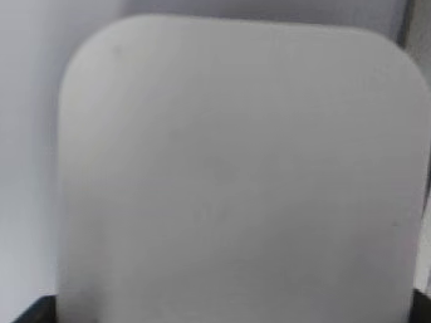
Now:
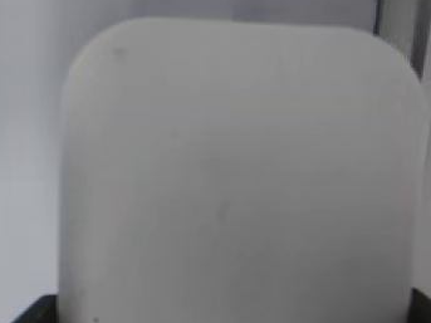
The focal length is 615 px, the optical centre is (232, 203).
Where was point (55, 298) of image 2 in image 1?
on the gripper
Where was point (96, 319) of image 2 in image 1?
moved
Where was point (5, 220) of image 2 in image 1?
out of view
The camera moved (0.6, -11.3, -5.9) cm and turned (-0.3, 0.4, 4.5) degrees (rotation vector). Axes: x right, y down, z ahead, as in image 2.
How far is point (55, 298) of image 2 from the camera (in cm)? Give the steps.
In image 1: it moves with the camera, so can't triangulate
Depth ≈ 11.2 cm
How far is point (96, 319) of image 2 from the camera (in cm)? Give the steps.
In image 1: it moved, so can't triangulate
Depth ≈ 10.3 cm
